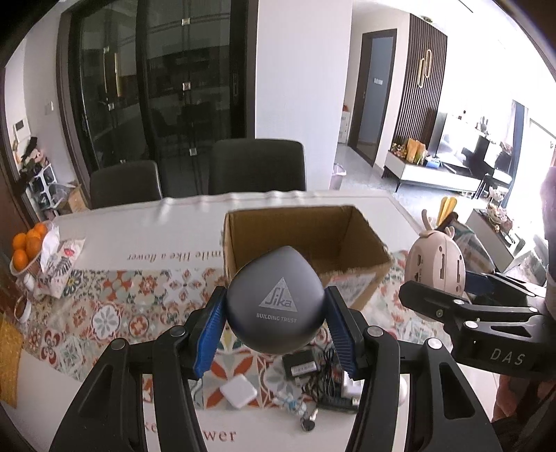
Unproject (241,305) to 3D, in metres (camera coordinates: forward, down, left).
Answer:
(0.098, 0.033, 0.017)

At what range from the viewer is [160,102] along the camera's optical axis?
1.116 meters

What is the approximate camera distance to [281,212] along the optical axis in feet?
1.176

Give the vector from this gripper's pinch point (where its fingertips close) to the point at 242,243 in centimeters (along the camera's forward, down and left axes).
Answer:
(26.2, -2.2, 6.1)

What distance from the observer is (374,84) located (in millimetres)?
2612

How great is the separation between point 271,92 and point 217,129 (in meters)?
0.464

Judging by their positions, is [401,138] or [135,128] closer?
[135,128]

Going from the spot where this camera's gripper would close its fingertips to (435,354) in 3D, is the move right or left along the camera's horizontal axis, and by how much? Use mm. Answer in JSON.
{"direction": "right", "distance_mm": 61}

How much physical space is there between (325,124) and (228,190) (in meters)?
0.955

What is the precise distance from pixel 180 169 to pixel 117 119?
707 mm

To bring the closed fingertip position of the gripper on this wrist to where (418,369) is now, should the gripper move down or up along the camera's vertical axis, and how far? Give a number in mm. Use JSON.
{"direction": "down", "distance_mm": 18}

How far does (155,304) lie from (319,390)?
1.134 ft

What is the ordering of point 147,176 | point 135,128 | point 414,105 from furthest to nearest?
point 414,105 → point 135,128 → point 147,176

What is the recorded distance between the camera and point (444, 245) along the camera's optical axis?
0.403ft

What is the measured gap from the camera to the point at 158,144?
4.347ft

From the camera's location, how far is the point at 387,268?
0.890 feet

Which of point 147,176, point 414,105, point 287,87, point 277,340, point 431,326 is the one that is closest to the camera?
point 277,340

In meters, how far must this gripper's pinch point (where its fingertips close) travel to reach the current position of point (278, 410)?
0.258

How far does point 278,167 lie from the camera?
799 mm

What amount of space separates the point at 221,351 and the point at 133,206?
0.582m

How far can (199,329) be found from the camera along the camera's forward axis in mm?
78

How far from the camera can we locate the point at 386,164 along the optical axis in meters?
2.330

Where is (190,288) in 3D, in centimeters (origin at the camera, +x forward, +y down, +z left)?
(40.7, 10.7, 17.5)

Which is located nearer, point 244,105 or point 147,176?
point 147,176

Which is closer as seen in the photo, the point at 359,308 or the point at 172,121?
the point at 359,308

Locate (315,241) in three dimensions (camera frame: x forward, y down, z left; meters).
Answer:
(0.416, 0.010, -0.078)

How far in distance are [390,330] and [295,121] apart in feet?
4.404
